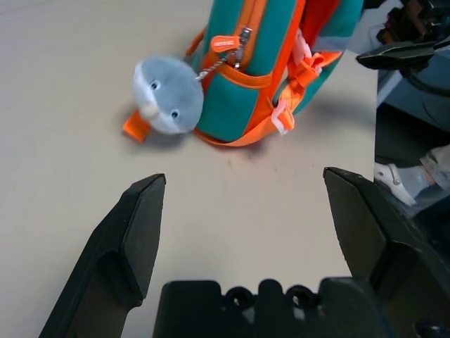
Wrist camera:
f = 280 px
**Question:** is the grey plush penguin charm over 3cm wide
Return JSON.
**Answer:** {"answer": true}

